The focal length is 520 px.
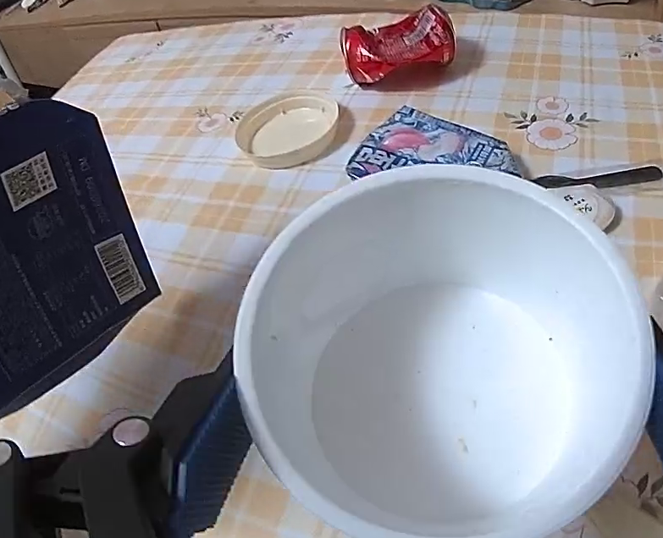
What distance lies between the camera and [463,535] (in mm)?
88

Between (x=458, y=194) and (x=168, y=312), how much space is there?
27.3 cm

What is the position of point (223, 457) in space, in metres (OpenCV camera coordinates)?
(-0.022, 0.036, 0.094)

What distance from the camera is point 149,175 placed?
0.457 m

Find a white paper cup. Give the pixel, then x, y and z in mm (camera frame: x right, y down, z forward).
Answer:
(453,370), at (30, 26, 128)

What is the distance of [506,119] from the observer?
1.257 feet

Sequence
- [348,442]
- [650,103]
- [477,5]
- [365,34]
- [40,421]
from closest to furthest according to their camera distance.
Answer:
[348,442] < [40,421] < [650,103] < [365,34] < [477,5]

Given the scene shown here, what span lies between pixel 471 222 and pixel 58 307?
0.637ft

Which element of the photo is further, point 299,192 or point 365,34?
point 365,34

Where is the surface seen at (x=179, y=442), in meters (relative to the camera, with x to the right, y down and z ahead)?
(-0.027, 0.030, 0.084)

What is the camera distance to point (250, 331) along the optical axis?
10.7 centimetres

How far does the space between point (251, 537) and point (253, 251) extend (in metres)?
0.192

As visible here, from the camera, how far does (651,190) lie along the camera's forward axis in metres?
0.303

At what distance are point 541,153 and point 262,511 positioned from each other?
0.302 meters

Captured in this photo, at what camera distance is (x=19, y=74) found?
155.0 cm

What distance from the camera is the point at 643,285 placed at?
0.264 metres

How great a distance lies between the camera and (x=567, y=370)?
11.5 centimetres

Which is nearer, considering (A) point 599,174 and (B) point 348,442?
(B) point 348,442
